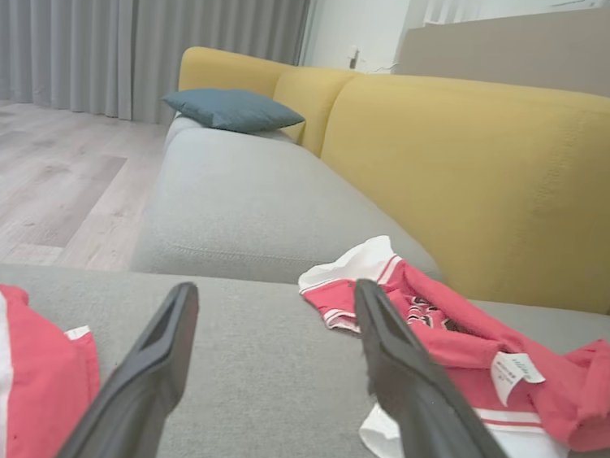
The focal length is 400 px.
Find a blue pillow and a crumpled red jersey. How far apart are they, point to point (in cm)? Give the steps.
Blue pillow: at (233, 108), depth ≈ 163.3 cm
Crumpled red jersey: at (565, 404), depth ≈ 27.7 cm
Difference in the image plane ≈ 81.6 cm
Depth difference = 163.3 - 27.7 = 135.6 cm
Straight-line distance = √(difference in the image plane² + depth difference²) = √(81.6² + 135.6²) = 158.3 cm
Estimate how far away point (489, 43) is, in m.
1.197
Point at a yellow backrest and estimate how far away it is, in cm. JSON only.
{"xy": [483, 167], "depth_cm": 72.7}
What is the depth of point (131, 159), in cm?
227.4
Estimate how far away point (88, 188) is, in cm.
170.9
